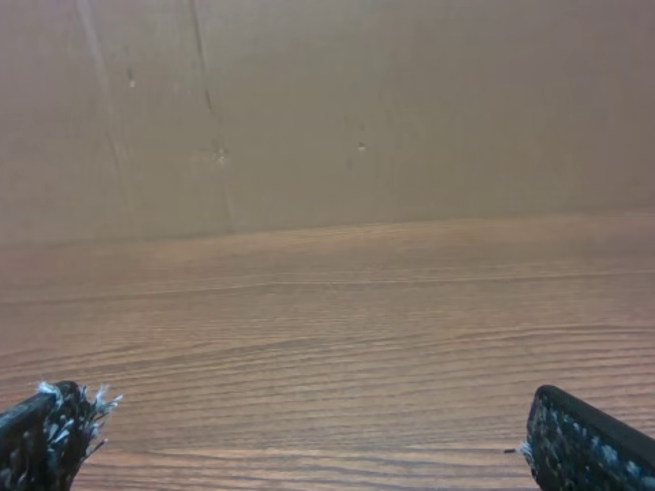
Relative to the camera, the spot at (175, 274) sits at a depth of 0.547 m.
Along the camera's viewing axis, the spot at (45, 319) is 0.477 m out.
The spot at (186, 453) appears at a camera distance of 0.305 m.
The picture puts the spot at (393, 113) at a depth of 0.575 m.
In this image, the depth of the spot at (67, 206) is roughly 0.645 m.
